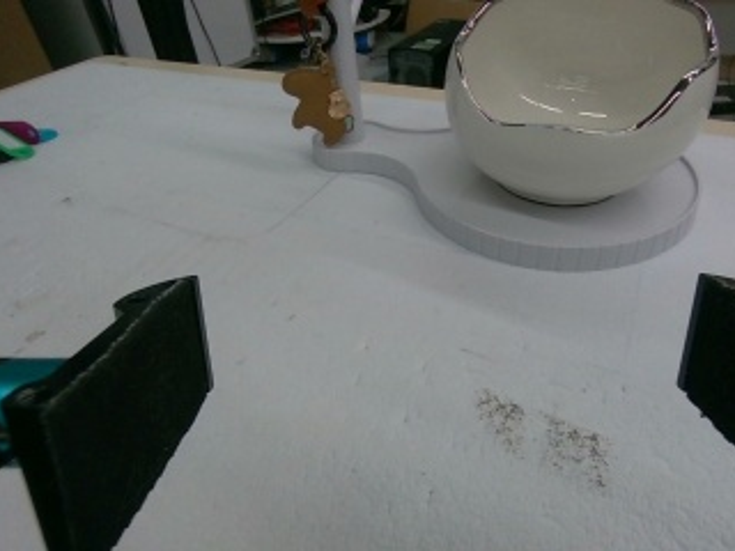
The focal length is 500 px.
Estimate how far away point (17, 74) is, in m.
1.45
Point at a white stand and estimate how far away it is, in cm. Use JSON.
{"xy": [602, 235], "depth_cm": 25.6}
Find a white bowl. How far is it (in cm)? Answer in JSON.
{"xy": [584, 74], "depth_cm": 30.0}
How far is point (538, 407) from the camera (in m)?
0.20
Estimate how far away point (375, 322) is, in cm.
23.7
